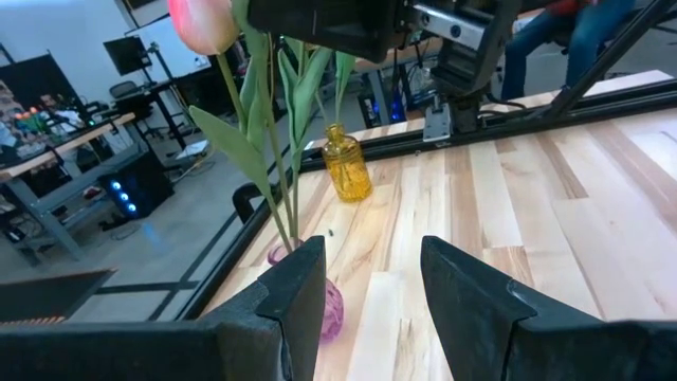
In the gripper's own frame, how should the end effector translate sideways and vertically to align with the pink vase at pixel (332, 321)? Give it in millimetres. 20 mm left, then 180 mm down
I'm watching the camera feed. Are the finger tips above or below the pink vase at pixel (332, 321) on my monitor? above
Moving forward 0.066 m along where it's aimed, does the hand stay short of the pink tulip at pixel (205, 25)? yes
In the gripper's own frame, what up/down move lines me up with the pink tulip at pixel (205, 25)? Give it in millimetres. 77 mm up
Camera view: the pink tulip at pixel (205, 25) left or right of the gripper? left
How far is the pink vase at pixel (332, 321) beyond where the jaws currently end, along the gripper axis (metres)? 0.180 m
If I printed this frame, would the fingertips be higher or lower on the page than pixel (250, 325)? higher
